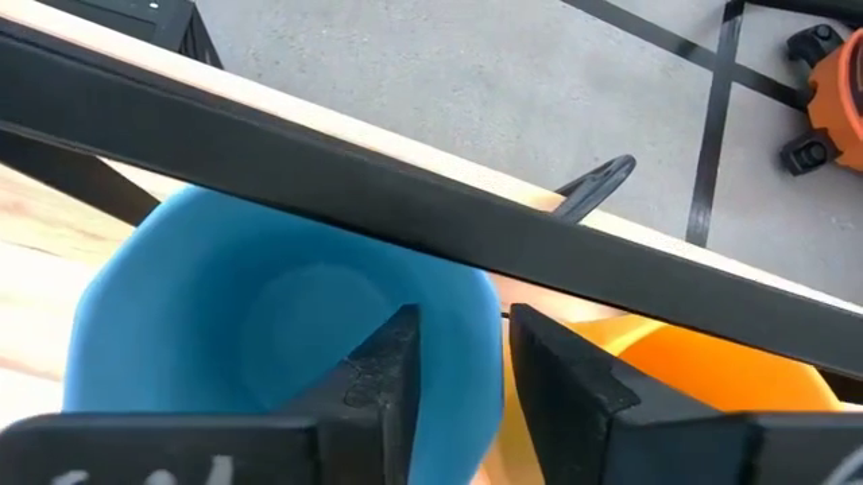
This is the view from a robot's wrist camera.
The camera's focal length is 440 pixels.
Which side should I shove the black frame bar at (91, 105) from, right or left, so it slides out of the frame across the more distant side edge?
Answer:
left
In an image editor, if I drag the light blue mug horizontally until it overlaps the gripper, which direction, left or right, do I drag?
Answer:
right
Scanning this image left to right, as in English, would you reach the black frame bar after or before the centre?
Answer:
before
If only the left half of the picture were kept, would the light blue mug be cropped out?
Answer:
no
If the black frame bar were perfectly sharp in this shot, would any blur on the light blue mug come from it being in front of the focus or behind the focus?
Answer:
behind the focus
